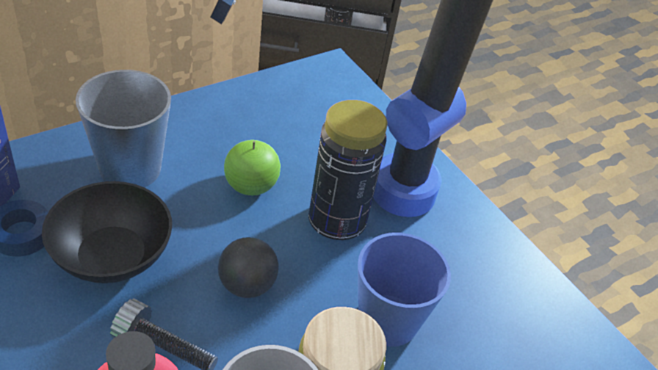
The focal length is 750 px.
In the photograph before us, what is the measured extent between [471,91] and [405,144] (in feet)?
6.060

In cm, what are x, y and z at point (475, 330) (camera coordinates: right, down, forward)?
(14.0, 14.0, 72.3)

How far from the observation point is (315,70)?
977 mm

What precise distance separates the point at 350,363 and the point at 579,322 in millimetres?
298

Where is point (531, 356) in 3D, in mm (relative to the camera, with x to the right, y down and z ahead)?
(190, 161, 710)

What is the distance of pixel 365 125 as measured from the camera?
0.690 meters

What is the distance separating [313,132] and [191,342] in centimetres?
31.5

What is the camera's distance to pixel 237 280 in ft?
2.232

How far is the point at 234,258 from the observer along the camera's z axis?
0.682 meters

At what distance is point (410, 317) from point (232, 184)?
0.247 meters

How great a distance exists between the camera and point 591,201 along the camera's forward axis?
7.315ft

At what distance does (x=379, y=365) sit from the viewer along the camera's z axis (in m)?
0.562

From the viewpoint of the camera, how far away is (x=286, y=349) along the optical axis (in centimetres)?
55.2

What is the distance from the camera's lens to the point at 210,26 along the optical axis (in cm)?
116.7

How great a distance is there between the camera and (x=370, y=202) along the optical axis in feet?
2.484

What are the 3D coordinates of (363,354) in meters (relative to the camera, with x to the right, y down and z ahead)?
(0.026, 0.126, 0.563)

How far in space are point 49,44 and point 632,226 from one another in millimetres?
1730

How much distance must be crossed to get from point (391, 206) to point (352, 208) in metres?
0.078

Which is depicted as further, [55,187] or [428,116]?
[55,187]

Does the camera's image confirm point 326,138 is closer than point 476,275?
Yes
